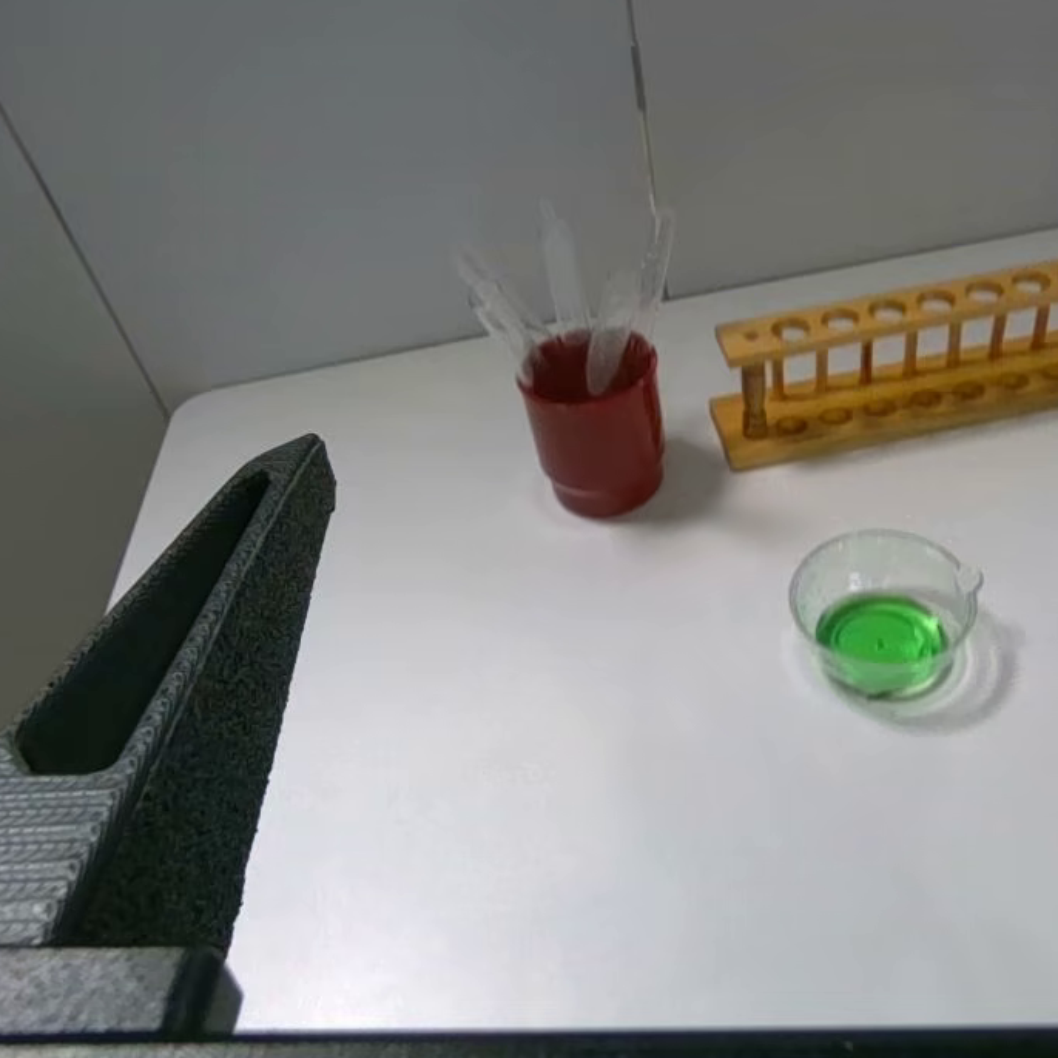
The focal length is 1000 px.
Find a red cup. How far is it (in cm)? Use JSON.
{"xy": [597, 431], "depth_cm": 56.9}
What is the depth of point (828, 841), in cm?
42.9
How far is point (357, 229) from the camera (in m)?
0.714
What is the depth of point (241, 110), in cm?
64.8
